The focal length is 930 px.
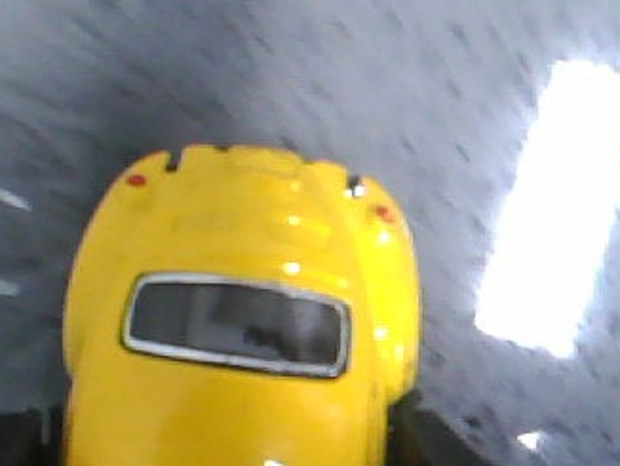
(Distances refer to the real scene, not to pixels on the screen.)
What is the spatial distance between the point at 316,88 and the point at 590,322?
0.195 ft

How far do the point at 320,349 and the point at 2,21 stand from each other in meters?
0.091

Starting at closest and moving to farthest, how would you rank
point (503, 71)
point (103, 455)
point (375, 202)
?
1. point (103, 455)
2. point (375, 202)
3. point (503, 71)

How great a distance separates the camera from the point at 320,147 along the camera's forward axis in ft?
0.522

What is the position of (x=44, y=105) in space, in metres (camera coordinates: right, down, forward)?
(-0.047, -0.022, 0.161)

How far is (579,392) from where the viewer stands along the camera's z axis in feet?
0.524

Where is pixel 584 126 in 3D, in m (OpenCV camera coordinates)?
(0.044, -0.017, 0.158)

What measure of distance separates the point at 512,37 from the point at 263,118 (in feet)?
0.139

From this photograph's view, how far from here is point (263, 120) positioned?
0.160 m

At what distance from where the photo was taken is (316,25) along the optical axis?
159 millimetres

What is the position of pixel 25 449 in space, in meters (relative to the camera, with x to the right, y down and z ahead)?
(-0.033, 0.025, 0.104)

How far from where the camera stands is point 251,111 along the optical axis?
160mm

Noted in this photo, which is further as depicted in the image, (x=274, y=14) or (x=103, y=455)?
(x=274, y=14)

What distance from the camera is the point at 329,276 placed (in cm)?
11.1

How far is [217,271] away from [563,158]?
0.073 meters

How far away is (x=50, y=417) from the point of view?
139mm

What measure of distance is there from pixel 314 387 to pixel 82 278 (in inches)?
1.33

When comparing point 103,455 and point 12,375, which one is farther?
point 12,375

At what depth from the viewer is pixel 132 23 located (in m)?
0.160

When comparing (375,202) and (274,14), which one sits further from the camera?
(274,14)

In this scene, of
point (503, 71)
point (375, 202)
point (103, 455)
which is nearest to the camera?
point (103, 455)

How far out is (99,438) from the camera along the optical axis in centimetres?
10.5
